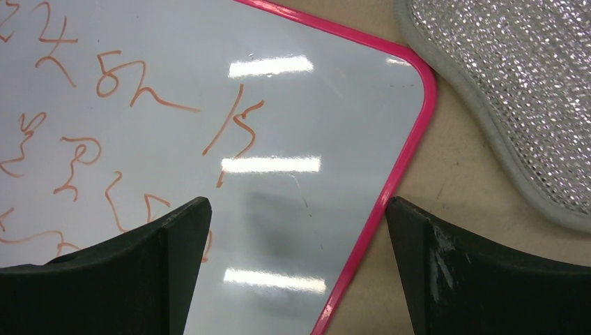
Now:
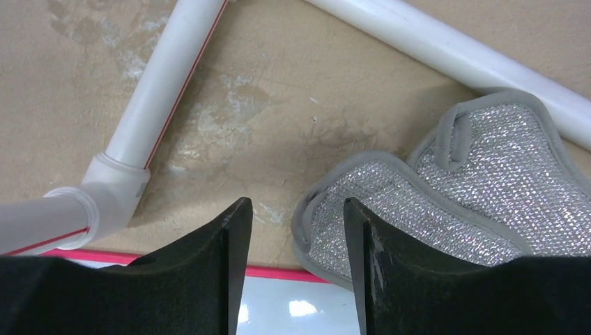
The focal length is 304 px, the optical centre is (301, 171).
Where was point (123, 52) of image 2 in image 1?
out of view
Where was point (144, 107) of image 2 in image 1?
out of view
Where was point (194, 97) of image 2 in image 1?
out of view
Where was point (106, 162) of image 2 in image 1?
out of view
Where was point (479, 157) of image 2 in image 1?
out of view
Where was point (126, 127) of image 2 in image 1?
out of view
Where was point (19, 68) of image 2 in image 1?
out of view
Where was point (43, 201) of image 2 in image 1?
out of view
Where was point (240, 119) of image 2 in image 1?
out of view
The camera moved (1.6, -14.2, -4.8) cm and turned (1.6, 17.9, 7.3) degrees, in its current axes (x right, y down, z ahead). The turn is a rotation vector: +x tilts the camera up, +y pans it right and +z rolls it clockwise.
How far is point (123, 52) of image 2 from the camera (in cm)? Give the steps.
Match in image 1: out of view, so can't triangulate
Depth ~ 20.4 cm
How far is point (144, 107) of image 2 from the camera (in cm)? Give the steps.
Match in image 1: out of view, so can't triangulate
Depth ~ 17.7 cm
